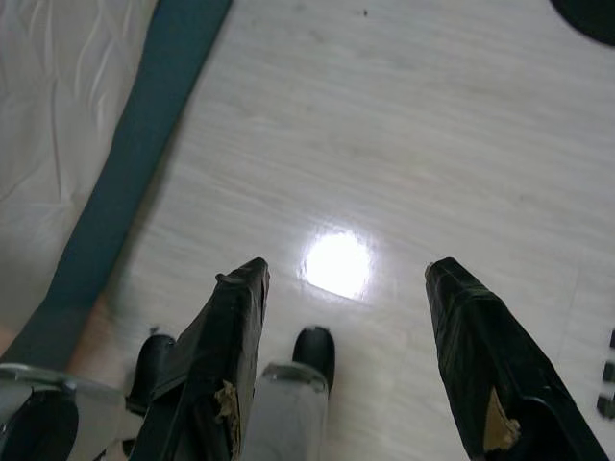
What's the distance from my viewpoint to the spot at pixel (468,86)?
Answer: 77.9 centimetres
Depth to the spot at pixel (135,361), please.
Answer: 70.0 centimetres
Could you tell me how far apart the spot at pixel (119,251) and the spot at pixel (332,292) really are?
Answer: 40.2 centimetres
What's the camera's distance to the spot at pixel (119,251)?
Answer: 72.7 centimetres
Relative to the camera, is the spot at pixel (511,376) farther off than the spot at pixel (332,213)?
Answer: no
